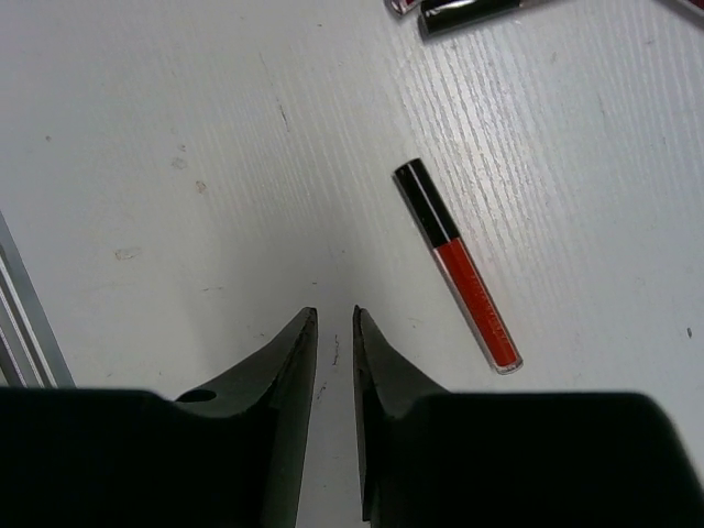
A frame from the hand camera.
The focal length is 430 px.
sideways alignment to the metal rail at (22,330) ... 17.1 cm to the left
the dark-capped red lip stick at (462,270) separation from fingertips ... 7.3 cm
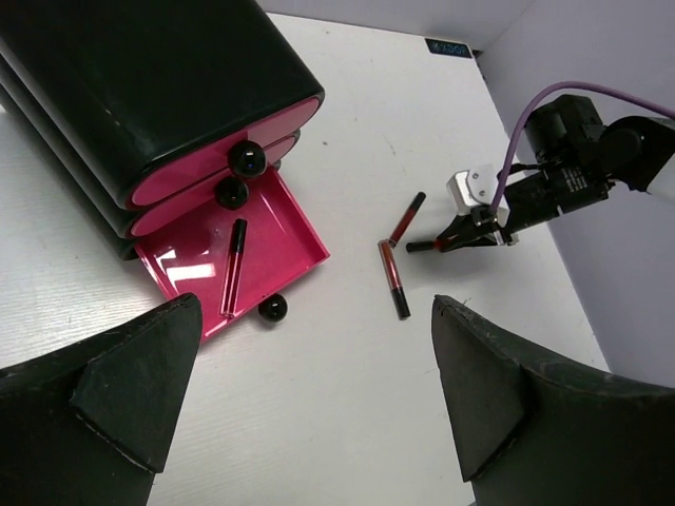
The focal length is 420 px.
sideways alignment to the drawer at (276,234) ... 5.6 cm to the left
the knobs at (249,158) separation from fingertips ... 19.7 cm
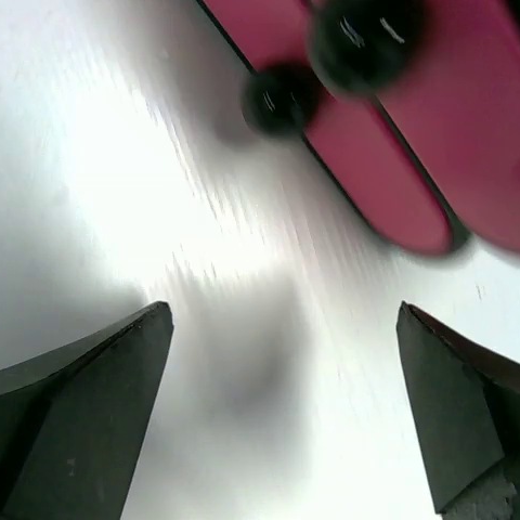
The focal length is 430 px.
sideways alignment to the round black knobs at (361,43) ... 2.0 cm to the right
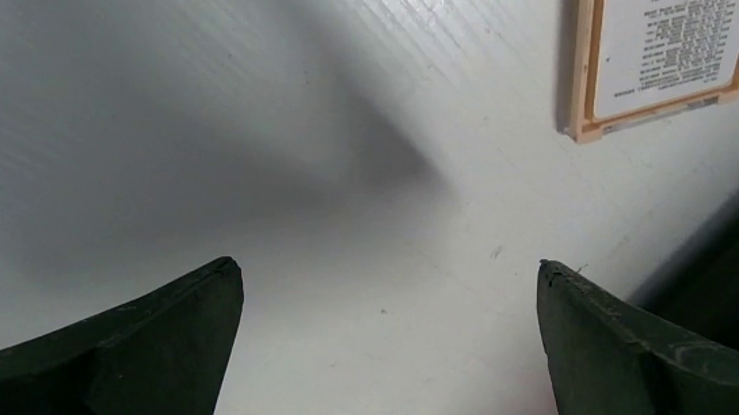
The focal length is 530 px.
sideways alignment to the peach square compact at (677,10) ... 9.1 cm to the right
